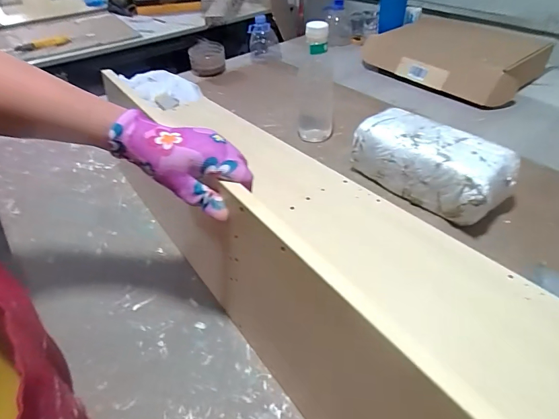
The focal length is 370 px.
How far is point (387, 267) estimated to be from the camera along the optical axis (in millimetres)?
477

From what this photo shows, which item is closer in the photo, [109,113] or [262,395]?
[109,113]

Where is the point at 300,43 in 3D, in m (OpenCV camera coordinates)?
(0.075, -0.596, 1.333)

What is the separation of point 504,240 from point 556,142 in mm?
363

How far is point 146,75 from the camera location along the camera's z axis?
3.586 feet

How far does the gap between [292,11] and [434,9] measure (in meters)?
0.884

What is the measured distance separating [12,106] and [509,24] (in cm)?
130.8

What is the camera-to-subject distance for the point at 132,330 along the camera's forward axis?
0.474 m

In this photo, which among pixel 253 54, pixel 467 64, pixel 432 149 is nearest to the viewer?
pixel 432 149

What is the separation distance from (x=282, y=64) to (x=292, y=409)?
3.482ft

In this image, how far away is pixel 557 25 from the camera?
3.440 feet

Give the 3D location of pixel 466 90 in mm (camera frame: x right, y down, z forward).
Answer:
(457, -292, 909)

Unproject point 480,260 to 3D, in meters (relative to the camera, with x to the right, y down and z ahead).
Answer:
(0.247, 0.062, 0.459)

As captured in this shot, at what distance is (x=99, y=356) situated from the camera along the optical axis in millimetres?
446

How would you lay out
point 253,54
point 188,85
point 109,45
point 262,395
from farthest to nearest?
point 109,45
point 253,54
point 188,85
point 262,395

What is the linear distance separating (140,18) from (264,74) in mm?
1192

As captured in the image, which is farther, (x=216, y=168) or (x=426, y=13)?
(x=426, y=13)

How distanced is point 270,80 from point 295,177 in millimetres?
652

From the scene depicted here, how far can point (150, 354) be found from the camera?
1.469 ft

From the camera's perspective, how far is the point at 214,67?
120.0 cm

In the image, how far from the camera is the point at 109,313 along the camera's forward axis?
49.2cm

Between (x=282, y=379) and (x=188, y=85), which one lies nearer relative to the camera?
(x=282, y=379)

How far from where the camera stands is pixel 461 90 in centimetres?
91.7
